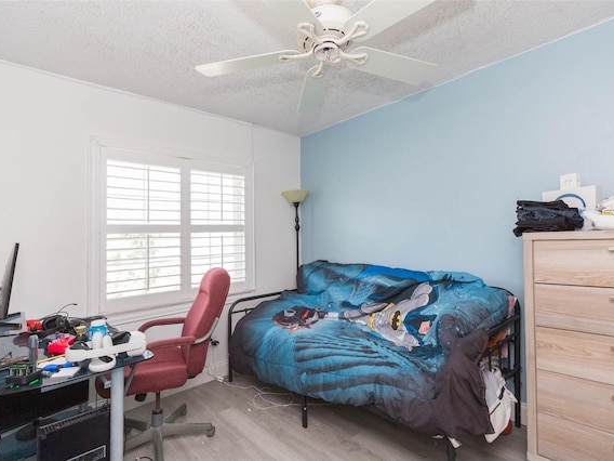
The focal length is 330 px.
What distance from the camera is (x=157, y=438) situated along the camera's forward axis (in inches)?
78.2

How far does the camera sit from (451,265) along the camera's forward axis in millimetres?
2740

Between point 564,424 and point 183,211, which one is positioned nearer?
point 564,424

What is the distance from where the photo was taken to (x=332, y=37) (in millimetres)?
1480

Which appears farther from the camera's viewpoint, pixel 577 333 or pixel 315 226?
pixel 315 226

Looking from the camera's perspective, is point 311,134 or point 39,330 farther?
point 311,134

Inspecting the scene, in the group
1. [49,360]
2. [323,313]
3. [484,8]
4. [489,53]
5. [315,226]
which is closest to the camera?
[49,360]

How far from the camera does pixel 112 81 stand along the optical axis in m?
2.52

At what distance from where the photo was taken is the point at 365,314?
2739mm

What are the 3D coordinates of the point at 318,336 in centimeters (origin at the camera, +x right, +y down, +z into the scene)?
(8, 77, 240)

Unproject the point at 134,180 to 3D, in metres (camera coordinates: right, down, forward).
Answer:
(-1.46, -0.42, 2.72)

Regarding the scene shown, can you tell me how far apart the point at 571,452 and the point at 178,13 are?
3.09 meters

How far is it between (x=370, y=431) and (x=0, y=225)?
2871mm

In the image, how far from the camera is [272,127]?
3695 mm

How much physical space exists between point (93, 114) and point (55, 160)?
0.47 meters

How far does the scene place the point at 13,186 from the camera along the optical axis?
7.19 feet

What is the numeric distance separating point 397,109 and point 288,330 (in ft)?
7.28

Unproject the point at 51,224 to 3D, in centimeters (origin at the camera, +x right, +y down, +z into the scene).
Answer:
(-187, -4, 234)

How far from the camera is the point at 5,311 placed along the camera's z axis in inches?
62.5

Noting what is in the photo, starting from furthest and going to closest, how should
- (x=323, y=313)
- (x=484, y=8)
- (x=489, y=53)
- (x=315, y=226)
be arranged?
(x=315, y=226)
(x=323, y=313)
(x=489, y=53)
(x=484, y=8)

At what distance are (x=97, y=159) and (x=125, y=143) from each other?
258mm

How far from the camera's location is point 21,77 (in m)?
2.23

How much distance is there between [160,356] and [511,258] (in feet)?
8.54
